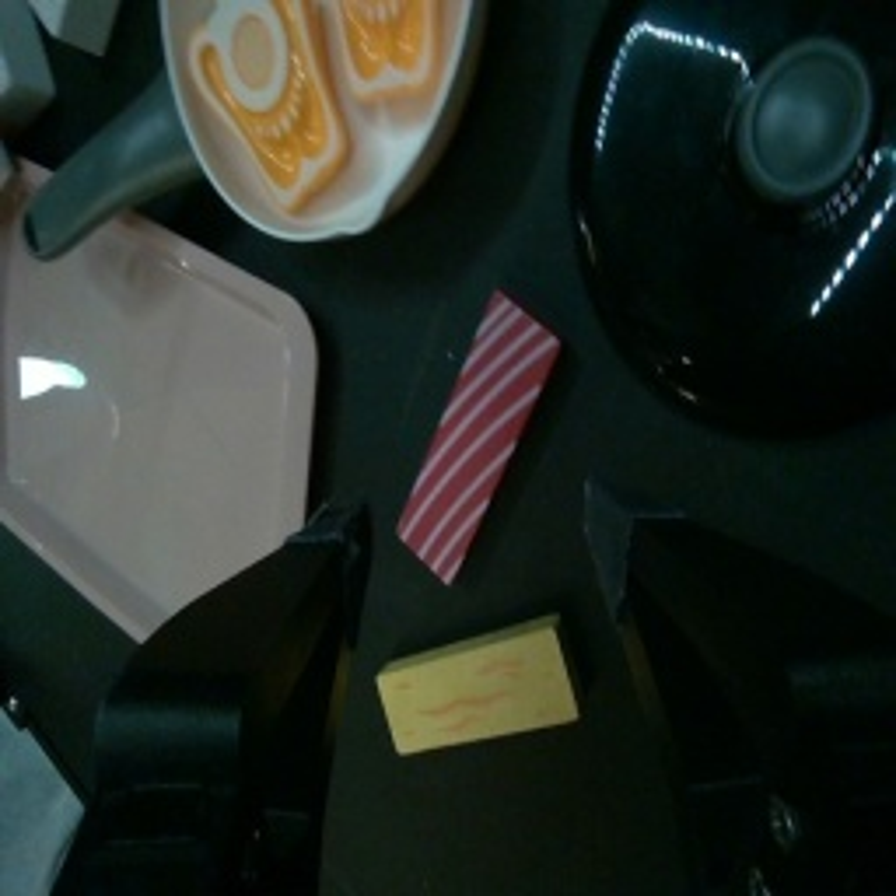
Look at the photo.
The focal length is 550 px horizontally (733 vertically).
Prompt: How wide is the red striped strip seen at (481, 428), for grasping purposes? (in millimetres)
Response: around 26 millimetres

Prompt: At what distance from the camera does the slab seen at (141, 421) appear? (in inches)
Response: around 10 inches

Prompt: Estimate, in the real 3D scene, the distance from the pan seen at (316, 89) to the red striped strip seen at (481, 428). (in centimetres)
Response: around 9 centimetres

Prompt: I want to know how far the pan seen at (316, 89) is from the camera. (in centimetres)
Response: around 17 centimetres

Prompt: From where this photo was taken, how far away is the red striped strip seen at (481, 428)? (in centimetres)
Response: around 17 centimetres

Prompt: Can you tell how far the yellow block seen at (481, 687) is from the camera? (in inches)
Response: around 7 inches

